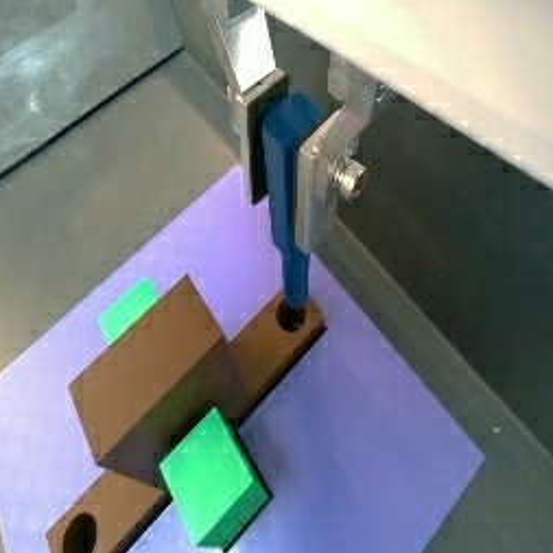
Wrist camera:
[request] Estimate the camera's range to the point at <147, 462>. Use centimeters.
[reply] ~15.1 cm
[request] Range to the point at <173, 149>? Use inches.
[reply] ~14.9 in
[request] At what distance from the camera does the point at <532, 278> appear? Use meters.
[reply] ~0.208 m
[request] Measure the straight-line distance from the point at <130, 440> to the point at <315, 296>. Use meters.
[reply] ~0.137 m
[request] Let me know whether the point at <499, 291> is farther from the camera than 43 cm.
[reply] nope
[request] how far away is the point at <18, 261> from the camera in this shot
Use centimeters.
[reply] ~33.7 cm
